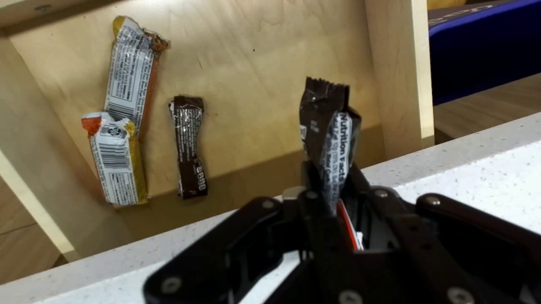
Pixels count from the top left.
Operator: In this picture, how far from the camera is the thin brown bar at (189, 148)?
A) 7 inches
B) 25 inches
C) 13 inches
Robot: C
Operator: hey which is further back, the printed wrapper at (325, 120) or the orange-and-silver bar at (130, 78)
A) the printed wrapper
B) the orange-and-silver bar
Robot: B
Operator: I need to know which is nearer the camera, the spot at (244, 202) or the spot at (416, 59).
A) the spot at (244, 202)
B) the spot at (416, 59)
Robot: B
